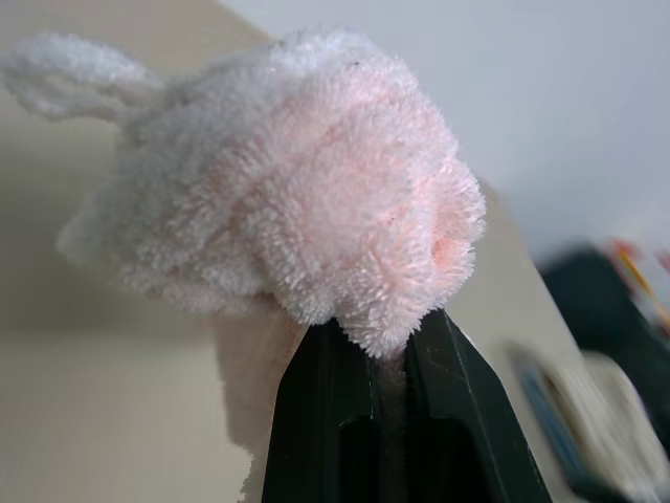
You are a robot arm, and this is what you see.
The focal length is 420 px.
1. is the surface at (x=424, y=353) nearer to camera compared to the surface at (x=572, y=473)
(Y/N)
Y
2. Depth reading at the surface at (x=539, y=409)? Report lengths in millimetres. No need to be exact. Don't use digits.
five hundred fifteen millimetres
3. Estimate the camera's range to the surface at (x=552, y=377). Report lengths in millimetres. No need to be exact. Don't use digits.
four hundred ninety-seven millimetres
